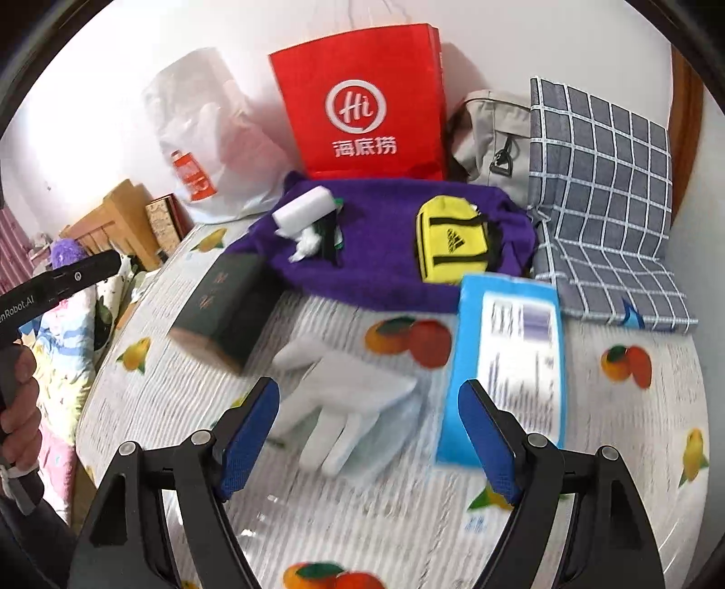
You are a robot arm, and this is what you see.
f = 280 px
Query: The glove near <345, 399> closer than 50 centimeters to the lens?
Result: Yes.
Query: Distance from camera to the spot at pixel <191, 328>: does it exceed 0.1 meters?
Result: Yes.
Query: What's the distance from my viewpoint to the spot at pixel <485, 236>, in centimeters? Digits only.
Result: 27.6
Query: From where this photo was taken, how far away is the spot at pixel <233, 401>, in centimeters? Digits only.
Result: 24.9
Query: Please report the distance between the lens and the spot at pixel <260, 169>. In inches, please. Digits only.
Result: 15.4
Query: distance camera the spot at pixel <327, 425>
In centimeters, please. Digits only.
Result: 22.3
